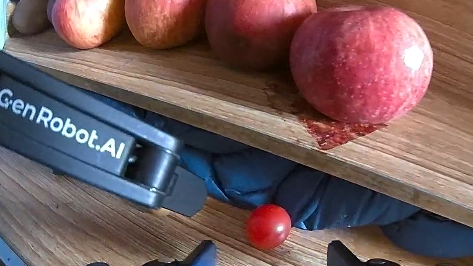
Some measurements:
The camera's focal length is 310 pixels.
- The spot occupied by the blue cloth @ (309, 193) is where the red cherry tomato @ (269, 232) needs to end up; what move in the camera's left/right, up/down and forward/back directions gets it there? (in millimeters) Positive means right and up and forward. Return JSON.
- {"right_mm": 23, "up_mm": 21, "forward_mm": 4}
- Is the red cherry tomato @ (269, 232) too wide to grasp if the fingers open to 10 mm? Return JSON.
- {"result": true}
